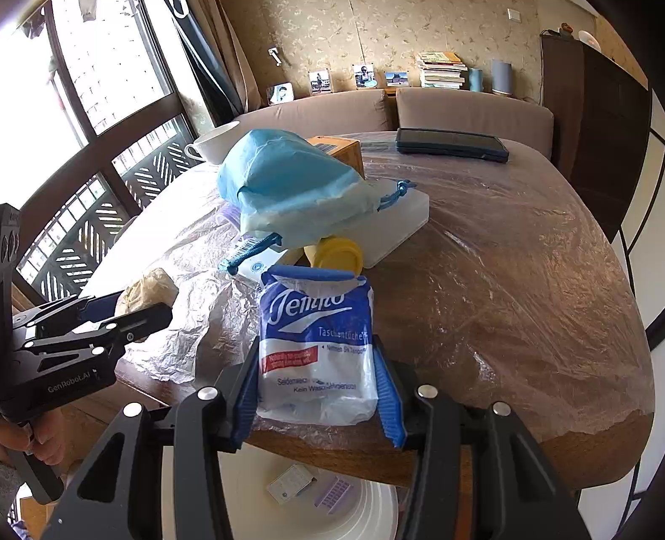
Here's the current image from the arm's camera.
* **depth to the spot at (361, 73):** 121 centimetres
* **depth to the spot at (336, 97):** 114 centimetres
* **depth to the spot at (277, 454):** 12 centimetres
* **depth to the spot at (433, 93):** 101 centimetres
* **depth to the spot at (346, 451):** 11 centimetres
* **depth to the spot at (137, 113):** 87 centimetres
